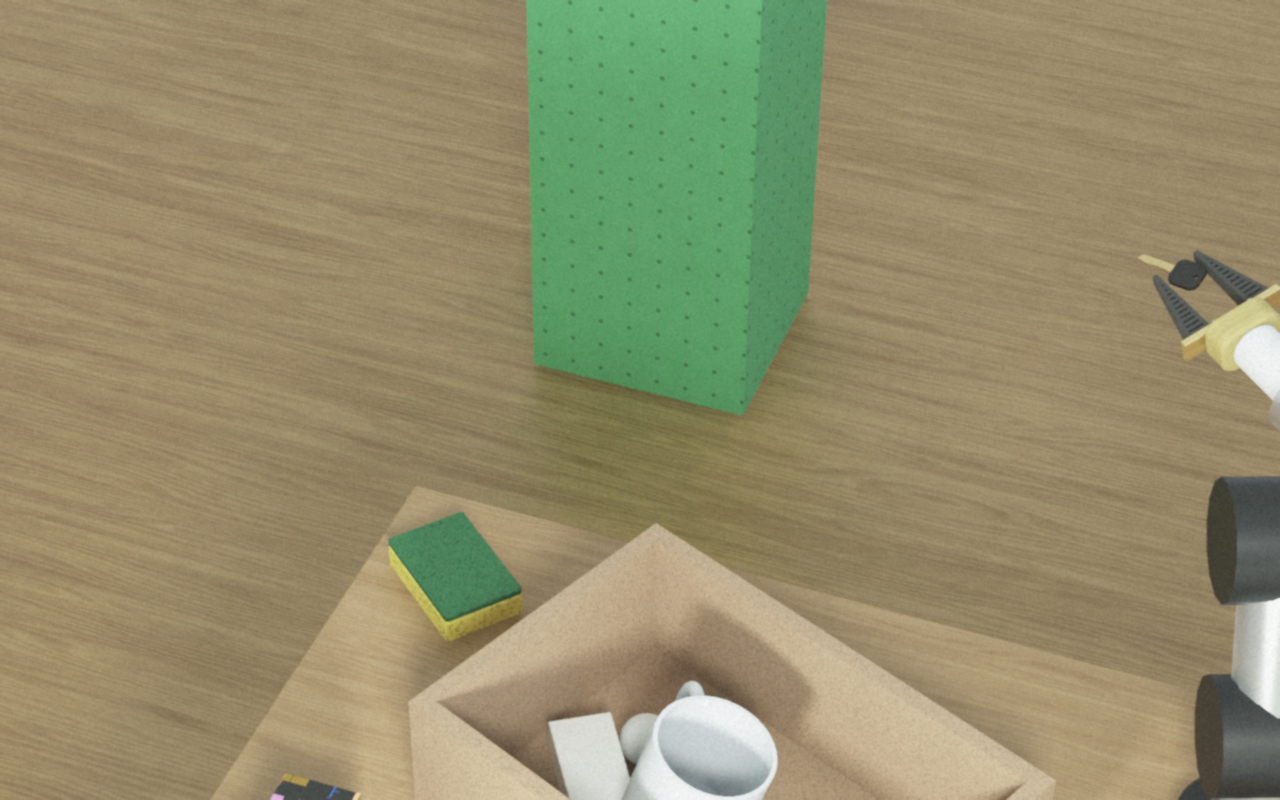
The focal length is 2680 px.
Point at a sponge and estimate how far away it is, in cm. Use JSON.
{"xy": [455, 576], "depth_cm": 214.7}
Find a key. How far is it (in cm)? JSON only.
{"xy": [1179, 272], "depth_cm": 218.3}
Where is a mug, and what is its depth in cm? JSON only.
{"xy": [704, 752], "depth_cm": 196.0}
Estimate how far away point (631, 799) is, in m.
1.915
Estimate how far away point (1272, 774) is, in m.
1.851
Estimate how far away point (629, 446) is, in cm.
340.7
